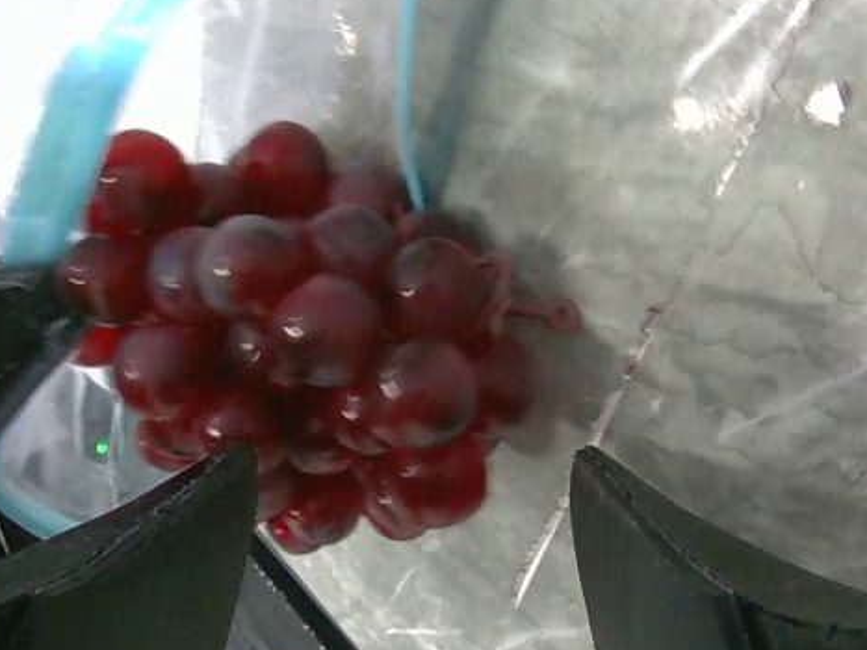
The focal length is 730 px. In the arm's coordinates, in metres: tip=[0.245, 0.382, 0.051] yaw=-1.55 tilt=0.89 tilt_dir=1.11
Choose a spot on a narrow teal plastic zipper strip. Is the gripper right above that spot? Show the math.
Narrow teal plastic zipper strip: pixel (97, 75)
Going straight down, the gripper lands at: (409, 459)
Gap right in the picture ≈ -0.050 m
Gap up in the picture ≈ 0.072 m
Picture right, in the arm's axes = (cos(yaw), sin(yaw)) = (cos(-1.55), sin(-1.55)) = (0.021, -1.000)
Picture up, in the arm's axes = (-sin(yaw), cos(yaw)) = (1.000, 0.021)
Move = gap right × picture right + gap up × picture up = -0.050 × (0.021, -1.000) + 0.072 × (1.000, 0.021) = (0.071, 0.052) m
Target = tip + move = (0.245, 0.382) + (0.071, 0.052) = (0.316, 0.434) m
Distance to move = √(0.071² + 0.052²) = 0.088 m
Lined up (within 0.02 m)? 0.088 ≥ 0.02, so no
